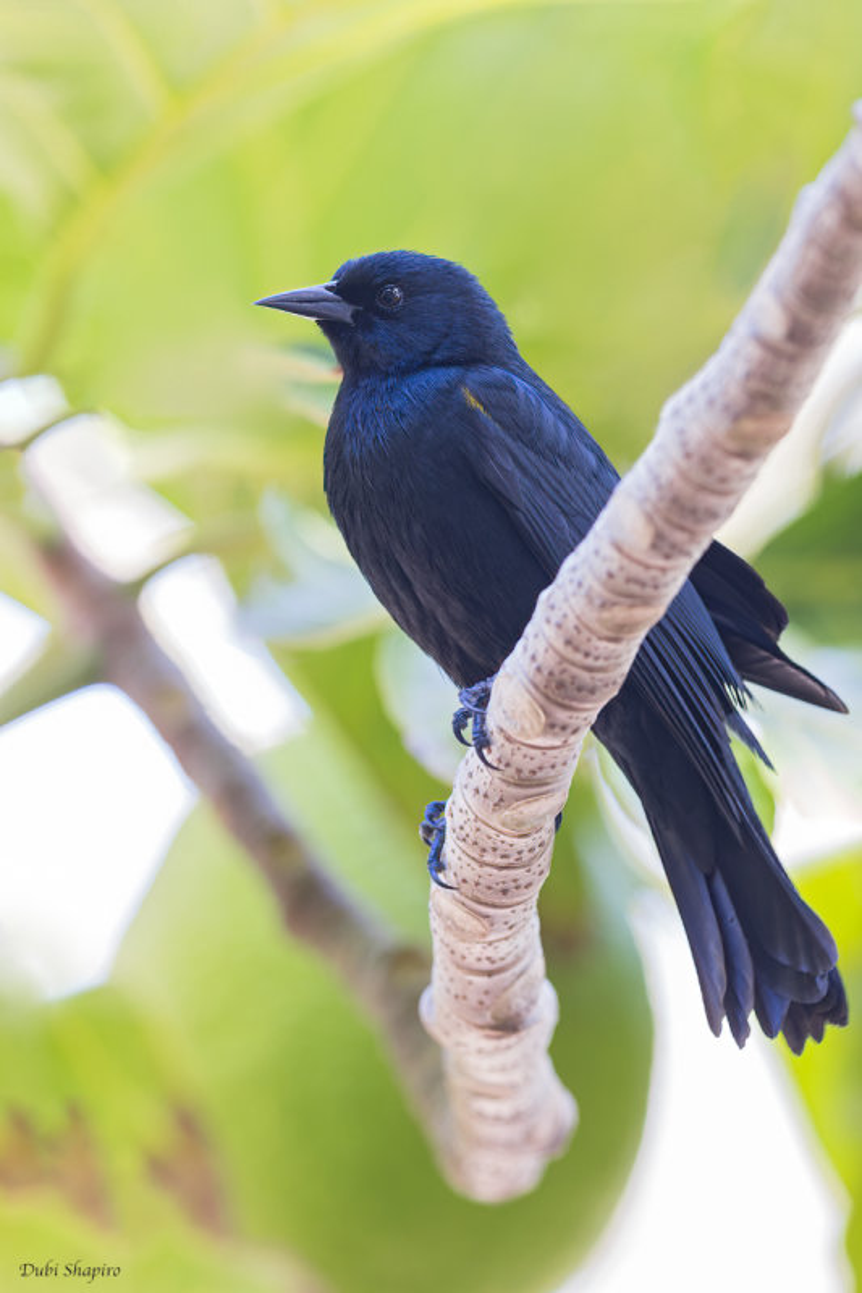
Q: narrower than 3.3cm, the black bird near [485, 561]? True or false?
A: false
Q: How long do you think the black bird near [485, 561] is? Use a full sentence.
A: Based on the photo, the length of the black bird near [485, 561] is estimated at 19.5cm.
